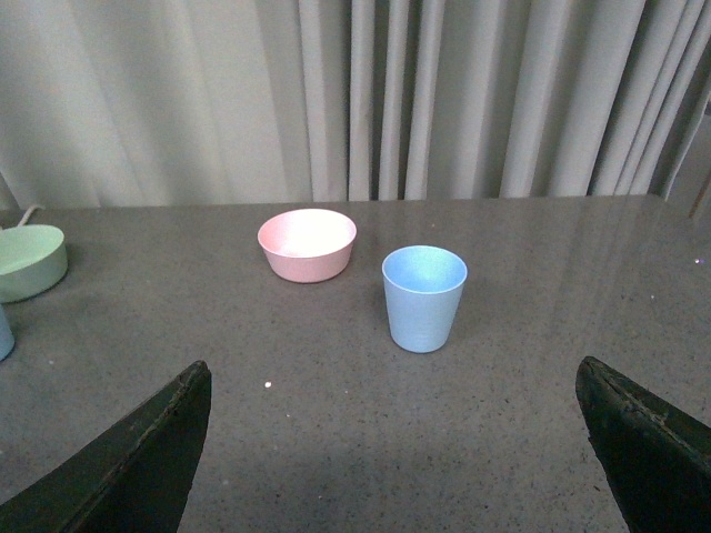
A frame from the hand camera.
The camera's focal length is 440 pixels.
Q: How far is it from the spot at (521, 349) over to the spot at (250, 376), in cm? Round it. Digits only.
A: 26
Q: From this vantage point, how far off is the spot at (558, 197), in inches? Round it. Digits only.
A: 29
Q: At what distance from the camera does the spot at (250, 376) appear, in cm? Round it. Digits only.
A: 40
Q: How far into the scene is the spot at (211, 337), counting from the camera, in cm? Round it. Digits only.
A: 45
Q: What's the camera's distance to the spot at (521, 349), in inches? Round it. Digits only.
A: 17
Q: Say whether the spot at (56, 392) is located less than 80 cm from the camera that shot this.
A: Yep.
